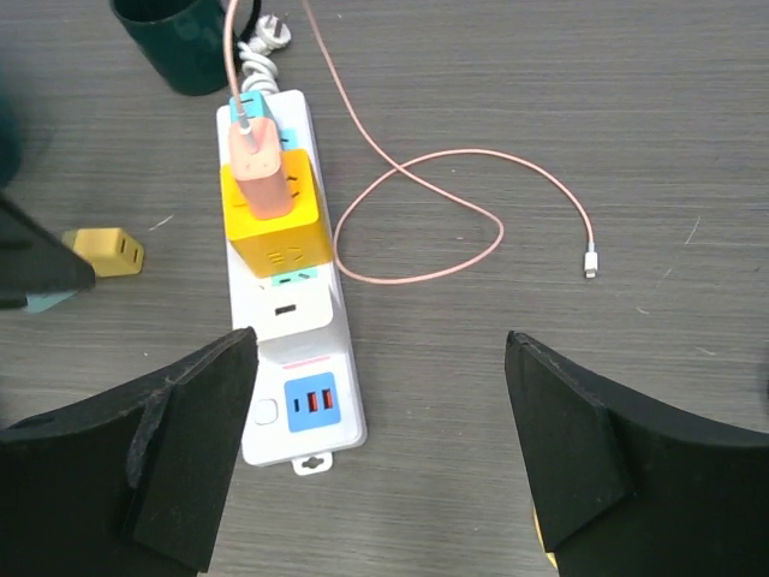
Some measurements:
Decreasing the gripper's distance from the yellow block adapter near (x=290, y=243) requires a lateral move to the left.
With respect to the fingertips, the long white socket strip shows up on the left side of the frame.
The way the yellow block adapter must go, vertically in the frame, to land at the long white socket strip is down.
